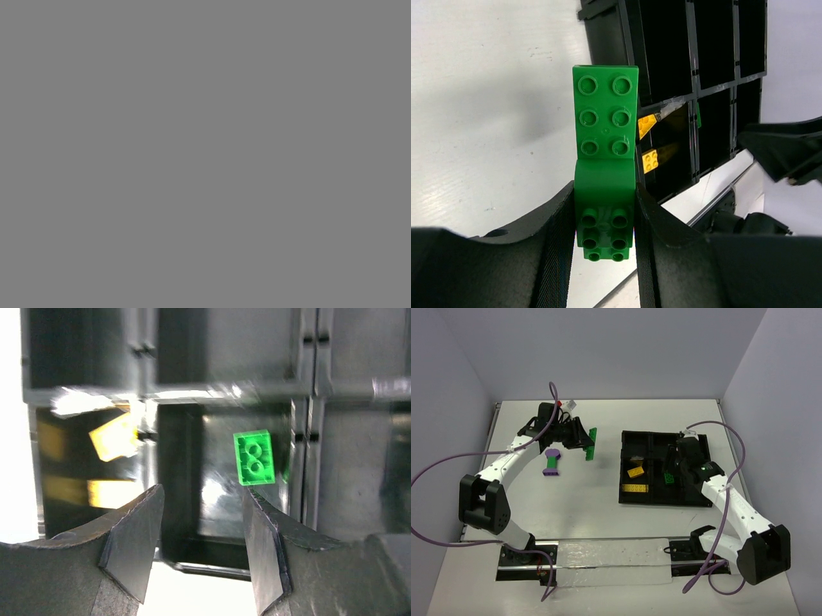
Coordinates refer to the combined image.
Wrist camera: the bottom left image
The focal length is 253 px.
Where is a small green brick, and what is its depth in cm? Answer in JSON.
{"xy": [255, 458], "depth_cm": 23.1}
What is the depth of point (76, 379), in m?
0.26
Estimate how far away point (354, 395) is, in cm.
15.6
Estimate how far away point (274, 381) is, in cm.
16.8
